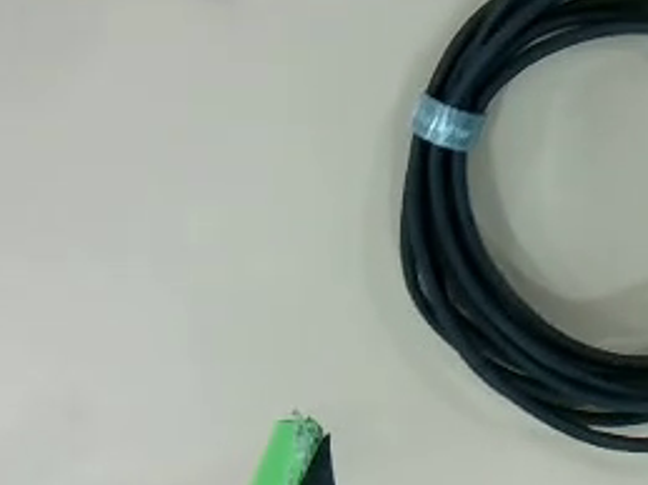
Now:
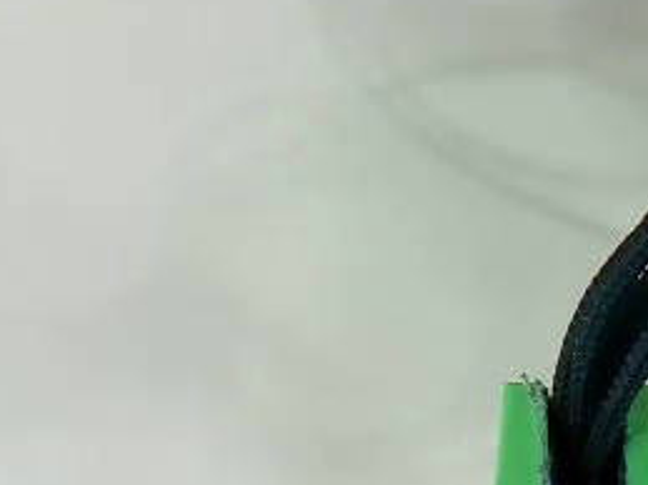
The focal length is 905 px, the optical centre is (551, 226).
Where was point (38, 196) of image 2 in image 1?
out of view
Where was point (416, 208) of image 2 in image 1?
out of view
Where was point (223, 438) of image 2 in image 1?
out of view
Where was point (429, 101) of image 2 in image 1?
out of view
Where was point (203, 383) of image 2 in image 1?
out of view
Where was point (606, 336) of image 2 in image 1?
moved
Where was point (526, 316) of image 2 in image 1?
out of view
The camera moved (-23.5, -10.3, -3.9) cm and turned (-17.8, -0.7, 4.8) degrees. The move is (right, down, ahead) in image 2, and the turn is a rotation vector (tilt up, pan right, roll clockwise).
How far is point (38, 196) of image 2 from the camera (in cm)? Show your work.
Match in image 1: out of view, so can't triangulate
Depth ≈ 25.2 cm
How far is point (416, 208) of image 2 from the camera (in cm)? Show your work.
Match in image 1: out of view, so can't triangulate
Depth ≈ 25.9 cm
